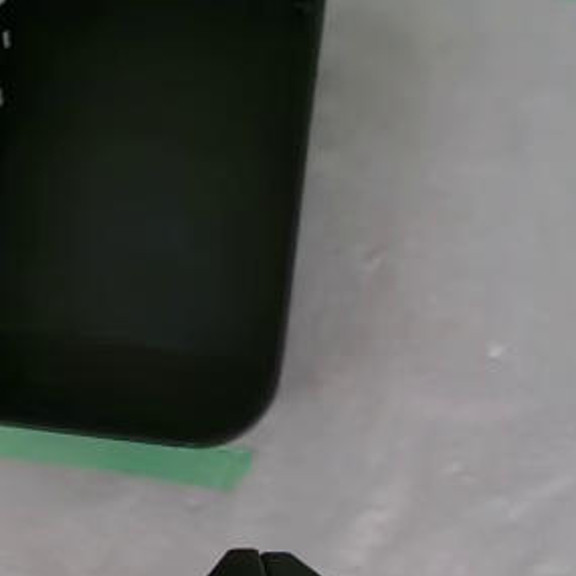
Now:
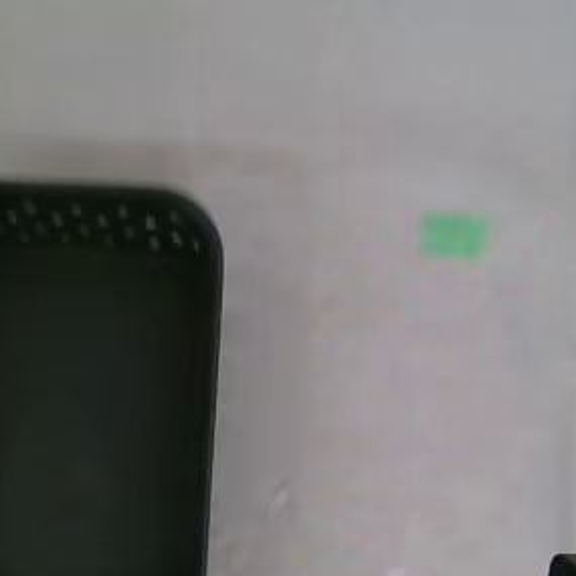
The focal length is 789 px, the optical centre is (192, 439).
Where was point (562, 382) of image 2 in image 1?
out of view
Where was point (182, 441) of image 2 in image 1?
[272, 198]
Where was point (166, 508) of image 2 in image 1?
[251, 268]
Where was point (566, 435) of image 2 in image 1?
out of view
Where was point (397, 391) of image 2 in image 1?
[513, 149]
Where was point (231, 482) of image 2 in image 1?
[322, 244]
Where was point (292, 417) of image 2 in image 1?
[393, 176]
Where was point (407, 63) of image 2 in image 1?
out of view
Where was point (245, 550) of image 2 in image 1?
[333, 318]
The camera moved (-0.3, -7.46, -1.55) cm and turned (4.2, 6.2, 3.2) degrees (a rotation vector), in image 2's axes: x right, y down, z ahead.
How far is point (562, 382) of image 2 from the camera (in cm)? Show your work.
Match in image 1: out of view, so can't triangulate
Estimated depth ≈ 33.6 cm
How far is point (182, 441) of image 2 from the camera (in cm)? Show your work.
Match in image 1: (272, 198)
Lens distortion: small
With the camera's turn undone = (272, 198) rotated by (-4.2, -6.2, -3.2) degrees = (174, 259)
Parallax in y = 259 - 441 = -182 px
Pixels from centre = 259 - 439 = -180 px
Depth = (focal length * move down - pixels from centre * move ahead) / parallax = (789 * (-7.46) - (-180) * (-1.55)) / (-182) = (-5885.94 - 279) / (-182) = -6164.94 / (-182) = 33.9 cm
